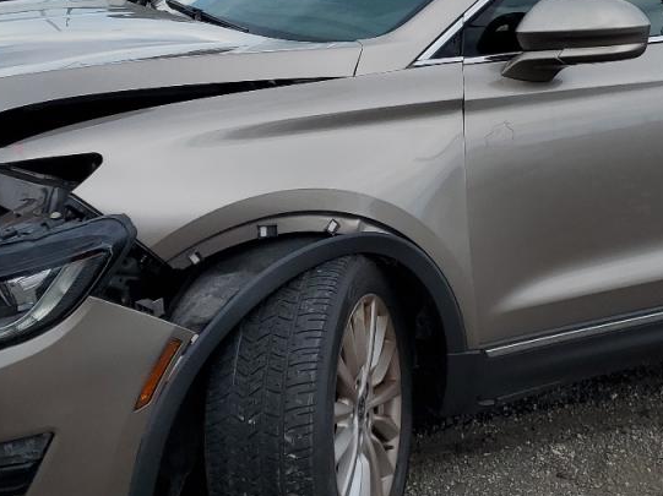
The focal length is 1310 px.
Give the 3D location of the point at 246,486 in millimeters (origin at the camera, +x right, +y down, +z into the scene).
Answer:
(-177, 507, 2817)

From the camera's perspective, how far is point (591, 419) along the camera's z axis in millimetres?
4028

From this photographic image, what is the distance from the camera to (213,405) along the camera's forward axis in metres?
2.82

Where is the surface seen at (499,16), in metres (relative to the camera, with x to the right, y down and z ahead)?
(0.42, -0.58, 3.25)

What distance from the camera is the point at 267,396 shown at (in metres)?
2.78

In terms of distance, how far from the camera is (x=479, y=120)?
10.4ft

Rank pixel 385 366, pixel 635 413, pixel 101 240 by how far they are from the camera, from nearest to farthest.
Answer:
pixel 101 240
pixel 385 366
pixel 635 413

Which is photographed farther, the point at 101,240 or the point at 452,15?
the point at 452,15

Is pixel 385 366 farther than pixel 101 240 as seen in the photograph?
Yes

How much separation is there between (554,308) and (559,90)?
22.1 inches

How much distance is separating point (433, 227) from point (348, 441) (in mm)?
535

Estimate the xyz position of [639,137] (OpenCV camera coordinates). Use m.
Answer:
(0.80, -0.29, 3.36)

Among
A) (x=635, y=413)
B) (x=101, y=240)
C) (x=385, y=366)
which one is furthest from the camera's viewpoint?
(x=635, y=413)

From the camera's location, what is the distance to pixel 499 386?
3.35 metres

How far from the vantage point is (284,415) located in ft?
9.08

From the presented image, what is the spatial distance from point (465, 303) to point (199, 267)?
2.38ft

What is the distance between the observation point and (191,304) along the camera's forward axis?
2764 millimetres

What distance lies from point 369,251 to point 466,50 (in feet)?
1.97

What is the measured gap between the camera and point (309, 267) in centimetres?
287

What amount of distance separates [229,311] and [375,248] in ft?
1.30

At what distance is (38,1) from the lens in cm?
407

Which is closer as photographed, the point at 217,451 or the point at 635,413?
the point at 217,451

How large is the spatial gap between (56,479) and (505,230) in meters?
1.22
